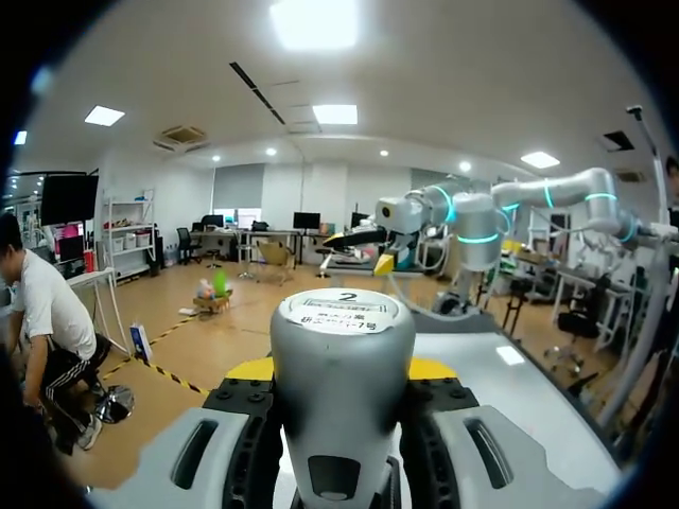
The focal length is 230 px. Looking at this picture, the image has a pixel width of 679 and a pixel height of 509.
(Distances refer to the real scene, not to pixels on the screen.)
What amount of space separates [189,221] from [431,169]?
5917mm

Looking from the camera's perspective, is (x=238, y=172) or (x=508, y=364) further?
(x=238, y=172)

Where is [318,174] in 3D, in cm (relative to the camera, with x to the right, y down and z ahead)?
(-60.5, -202.8, 485.7)

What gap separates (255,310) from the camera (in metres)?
2.472

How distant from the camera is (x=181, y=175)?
12.920 ft

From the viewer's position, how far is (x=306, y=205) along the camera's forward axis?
4.989 meters

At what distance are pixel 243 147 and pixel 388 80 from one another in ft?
10.545

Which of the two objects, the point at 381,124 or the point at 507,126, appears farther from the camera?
the point at 381,124

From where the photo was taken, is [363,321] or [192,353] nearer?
[363,321]

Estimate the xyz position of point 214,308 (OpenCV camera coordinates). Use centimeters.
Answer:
(-144.2, 50.2, 215.5)

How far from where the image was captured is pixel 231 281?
11.292 ft

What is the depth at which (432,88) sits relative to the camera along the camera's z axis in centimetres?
179.5

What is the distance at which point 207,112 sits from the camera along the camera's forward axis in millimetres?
2202

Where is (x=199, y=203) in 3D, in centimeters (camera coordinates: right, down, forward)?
(-369.6, -152.1, 471.4)

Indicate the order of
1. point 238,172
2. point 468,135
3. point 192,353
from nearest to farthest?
point 192,353 < point 468,135 < point 238,172

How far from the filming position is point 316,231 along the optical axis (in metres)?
4.824

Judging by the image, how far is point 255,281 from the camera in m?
3.602

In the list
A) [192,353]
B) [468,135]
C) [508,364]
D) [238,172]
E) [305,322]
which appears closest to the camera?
[305,322]

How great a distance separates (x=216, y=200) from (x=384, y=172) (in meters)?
4.219

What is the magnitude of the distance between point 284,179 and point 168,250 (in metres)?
3.220

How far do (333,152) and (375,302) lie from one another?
187.30 inches

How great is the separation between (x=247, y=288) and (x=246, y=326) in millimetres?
1237

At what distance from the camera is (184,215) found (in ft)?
13.943
